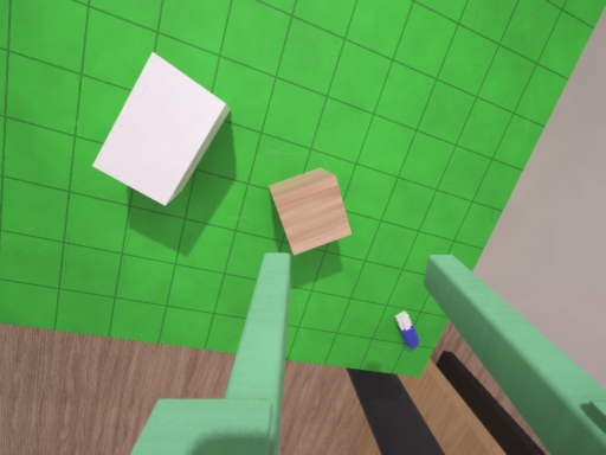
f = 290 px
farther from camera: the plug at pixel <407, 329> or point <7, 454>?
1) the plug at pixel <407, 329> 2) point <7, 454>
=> 2)
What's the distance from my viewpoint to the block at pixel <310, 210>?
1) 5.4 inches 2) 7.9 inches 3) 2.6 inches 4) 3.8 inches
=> 2)
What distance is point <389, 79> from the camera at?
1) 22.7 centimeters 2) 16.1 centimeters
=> 1)
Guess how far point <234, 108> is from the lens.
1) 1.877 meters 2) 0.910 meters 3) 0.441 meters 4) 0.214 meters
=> 4)
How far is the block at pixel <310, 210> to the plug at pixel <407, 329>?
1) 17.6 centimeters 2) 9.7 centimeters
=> 1)
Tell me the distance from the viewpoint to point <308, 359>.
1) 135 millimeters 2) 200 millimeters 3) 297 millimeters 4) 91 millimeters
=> 3)
